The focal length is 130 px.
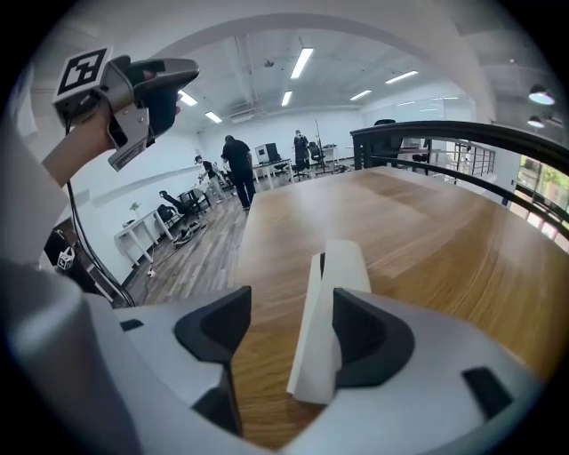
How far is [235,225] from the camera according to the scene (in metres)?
2.236

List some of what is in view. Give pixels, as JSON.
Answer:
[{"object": "white glasses case", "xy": [334, 302]}]

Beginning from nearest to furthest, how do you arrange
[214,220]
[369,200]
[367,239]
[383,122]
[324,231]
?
[367,239] → [324,231] → [369,200] → [383,122] → [214,220]

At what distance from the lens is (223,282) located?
119.1 cm

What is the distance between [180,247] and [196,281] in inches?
44.73

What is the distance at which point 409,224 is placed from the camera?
22.1 cm

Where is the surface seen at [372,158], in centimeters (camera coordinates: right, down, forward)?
(70.1, -54.5, 93.5)

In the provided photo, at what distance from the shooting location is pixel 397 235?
0.207m

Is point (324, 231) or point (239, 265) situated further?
point (324, 231)

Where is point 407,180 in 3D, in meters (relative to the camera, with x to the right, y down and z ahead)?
(0.502, -0.183, 0.437)

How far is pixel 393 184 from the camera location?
1.394ft

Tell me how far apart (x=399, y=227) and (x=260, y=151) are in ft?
11.213

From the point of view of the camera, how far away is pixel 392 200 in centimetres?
32.2

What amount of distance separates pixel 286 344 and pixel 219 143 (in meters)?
6.461

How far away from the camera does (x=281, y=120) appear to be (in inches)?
186.62

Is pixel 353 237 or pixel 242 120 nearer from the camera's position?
pixel 353 237

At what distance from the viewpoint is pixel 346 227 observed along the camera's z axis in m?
0.266

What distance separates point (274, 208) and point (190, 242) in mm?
2354
